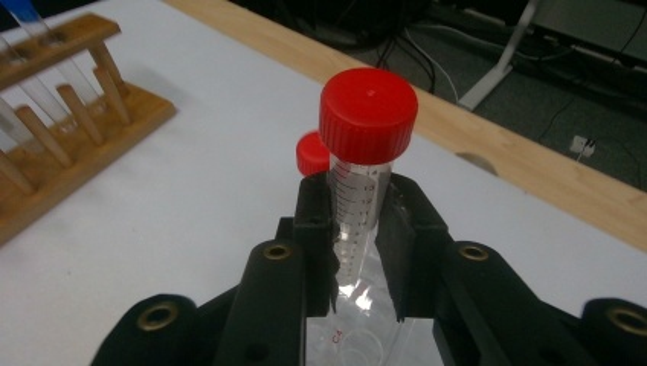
(1) Kindly provide the distance between the red cap at (x=370, y=102) and the brown wooden test-tube rack at (x=41, y=176).
1. 0.784 m
2. 1.257 m
3. 0.488 m
4. 0.305 m
Solution: 4.
(2) Please work out how wide the red cap at (x=370, y=102) is.
Solution: 0.017 m
